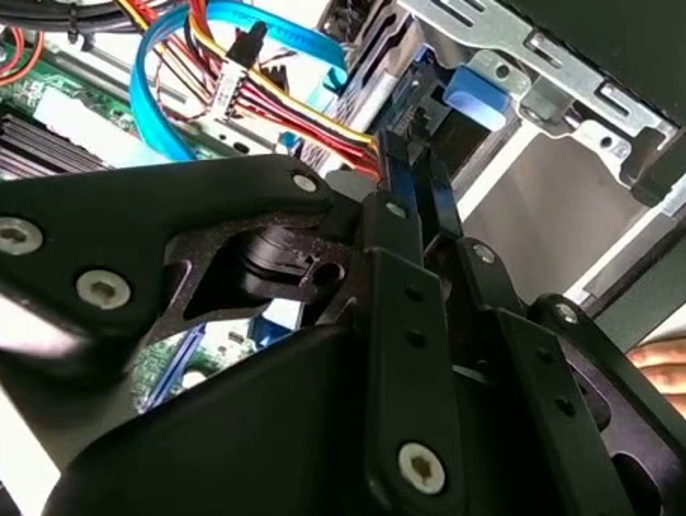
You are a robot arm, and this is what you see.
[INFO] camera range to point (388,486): 6 cm.
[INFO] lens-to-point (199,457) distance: 7 cm.
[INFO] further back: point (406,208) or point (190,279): Point (406,208).
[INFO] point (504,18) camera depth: 13 cm.
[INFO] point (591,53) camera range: 13 cm.
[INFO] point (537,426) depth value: 8 cm.
